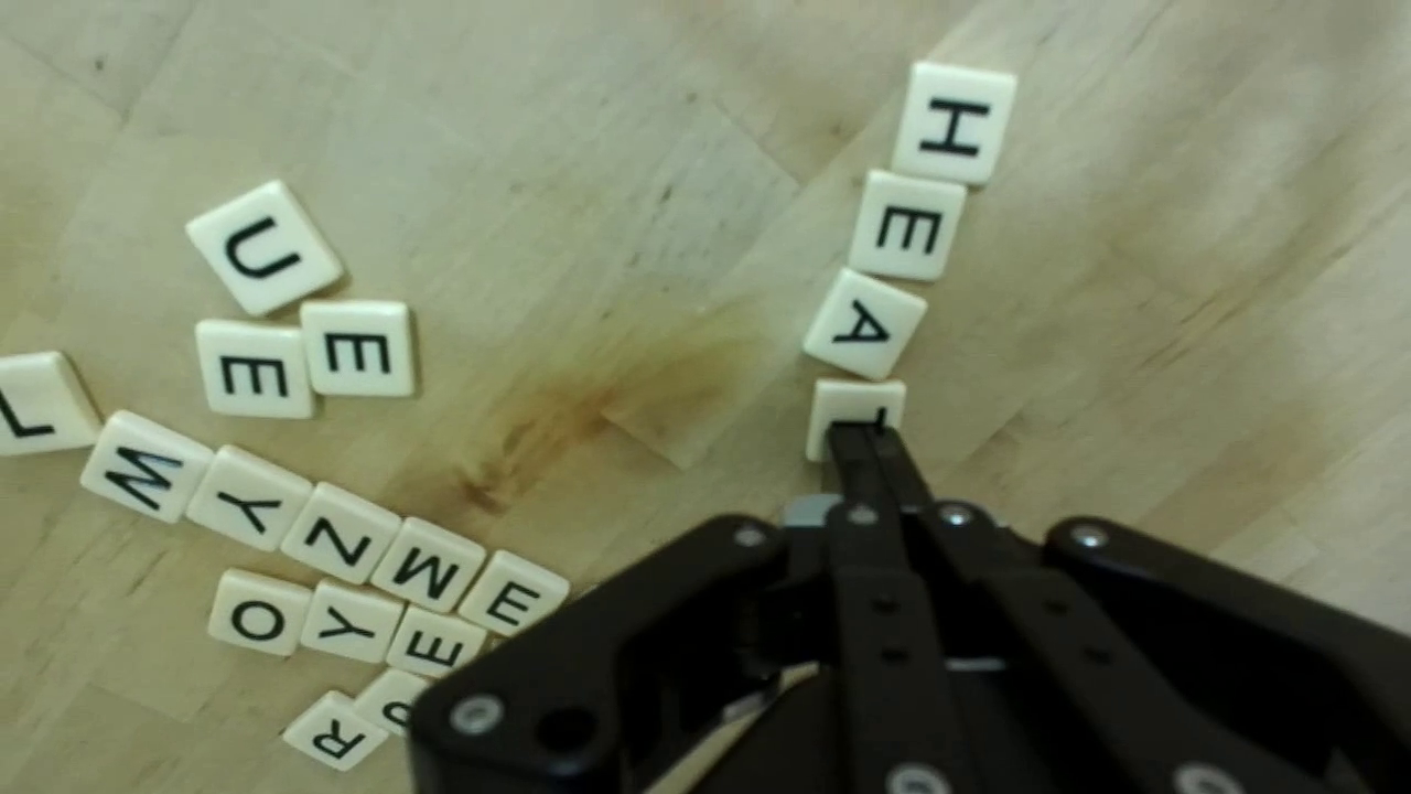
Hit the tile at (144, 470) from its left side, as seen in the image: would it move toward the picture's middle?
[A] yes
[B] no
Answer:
A
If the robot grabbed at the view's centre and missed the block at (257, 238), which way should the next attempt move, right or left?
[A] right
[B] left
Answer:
B
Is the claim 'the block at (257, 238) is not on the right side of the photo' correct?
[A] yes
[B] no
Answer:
A
